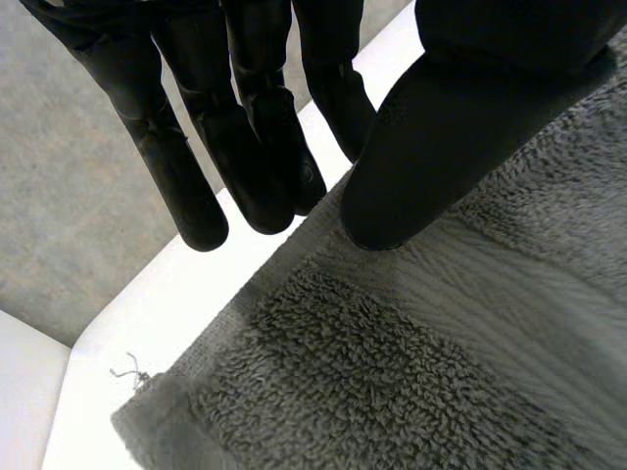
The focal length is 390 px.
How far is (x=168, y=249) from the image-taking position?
64.2 cm

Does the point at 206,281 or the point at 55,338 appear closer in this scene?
the point at 206,281

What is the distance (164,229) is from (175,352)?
0.997ft

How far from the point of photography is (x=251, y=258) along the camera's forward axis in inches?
18.00

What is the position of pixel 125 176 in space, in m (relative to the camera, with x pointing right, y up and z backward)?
(-0.301, 0.098, -0.611)

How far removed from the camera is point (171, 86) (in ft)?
1.98

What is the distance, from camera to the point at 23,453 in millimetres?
404

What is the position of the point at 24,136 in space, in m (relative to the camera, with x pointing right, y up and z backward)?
(-0.412, 0.145, -0.542)

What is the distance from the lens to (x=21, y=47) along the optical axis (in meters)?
0.51

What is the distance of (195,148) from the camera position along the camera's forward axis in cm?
64.8

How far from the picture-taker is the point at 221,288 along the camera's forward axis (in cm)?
44.8

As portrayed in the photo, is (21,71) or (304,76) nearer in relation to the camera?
(21,71)

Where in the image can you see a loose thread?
(144, 375)

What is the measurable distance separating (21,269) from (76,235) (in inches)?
3.69

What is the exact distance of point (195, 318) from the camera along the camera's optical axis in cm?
43.7

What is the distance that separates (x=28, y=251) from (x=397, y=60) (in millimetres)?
643

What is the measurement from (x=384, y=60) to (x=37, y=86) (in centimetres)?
51.9

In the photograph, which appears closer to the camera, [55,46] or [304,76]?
[55,46]
